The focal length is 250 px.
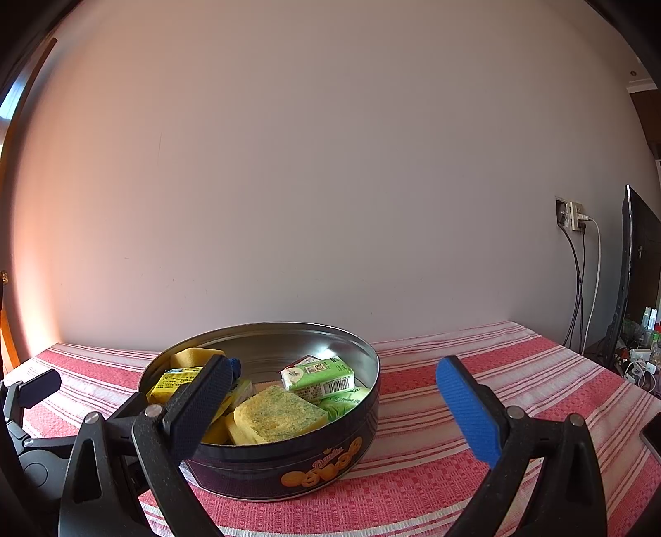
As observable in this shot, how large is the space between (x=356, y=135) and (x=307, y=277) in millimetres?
253

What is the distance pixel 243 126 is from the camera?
352 mm

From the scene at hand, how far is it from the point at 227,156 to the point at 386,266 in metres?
0.329

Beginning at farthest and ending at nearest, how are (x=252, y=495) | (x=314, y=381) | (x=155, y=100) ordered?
(x=155, y=100), (x=314, y=381), (x=252, y=495)

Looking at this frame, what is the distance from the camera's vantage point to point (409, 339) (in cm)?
43.7

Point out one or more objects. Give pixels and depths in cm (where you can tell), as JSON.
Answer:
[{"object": "dark screen", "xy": [638, 264]}, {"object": "green carton", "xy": [320, 374], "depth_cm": 23.1}, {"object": "yellow-green sponge", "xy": [279, 415], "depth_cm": 17.1}]

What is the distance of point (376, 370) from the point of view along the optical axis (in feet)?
0.784

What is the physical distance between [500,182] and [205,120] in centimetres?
57.5

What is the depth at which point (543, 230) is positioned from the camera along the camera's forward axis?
0.441 meters

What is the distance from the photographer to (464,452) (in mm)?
174

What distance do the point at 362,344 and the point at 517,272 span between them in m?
0.424

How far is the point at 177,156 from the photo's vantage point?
35.2cm

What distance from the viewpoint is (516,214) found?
428mm

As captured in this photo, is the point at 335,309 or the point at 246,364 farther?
the point at 335,309

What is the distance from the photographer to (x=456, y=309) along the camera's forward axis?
0.456 m

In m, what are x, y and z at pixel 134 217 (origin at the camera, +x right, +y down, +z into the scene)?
(-0.373, -0.125, 0.365)

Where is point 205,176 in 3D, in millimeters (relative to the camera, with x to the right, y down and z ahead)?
(-212, -181, 366)

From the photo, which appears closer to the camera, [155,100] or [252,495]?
[252,495]
